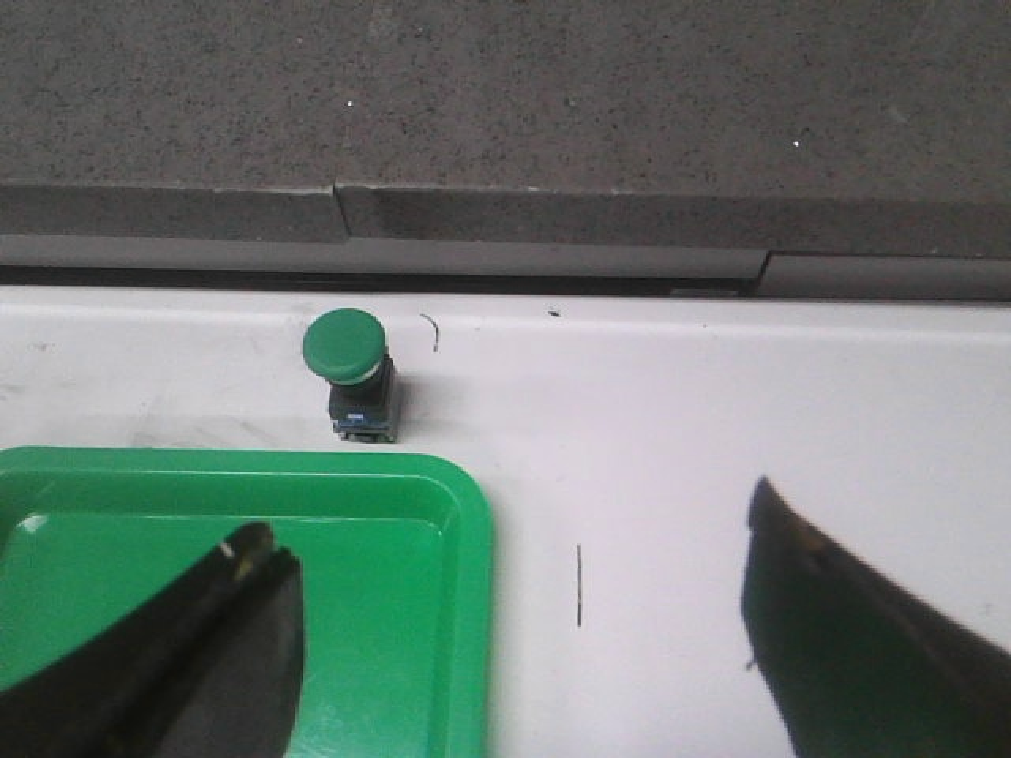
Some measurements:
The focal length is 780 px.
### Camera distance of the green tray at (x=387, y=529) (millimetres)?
381

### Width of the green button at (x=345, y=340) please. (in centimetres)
4

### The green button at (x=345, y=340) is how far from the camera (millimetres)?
352

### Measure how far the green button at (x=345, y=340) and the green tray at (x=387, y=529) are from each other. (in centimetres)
10

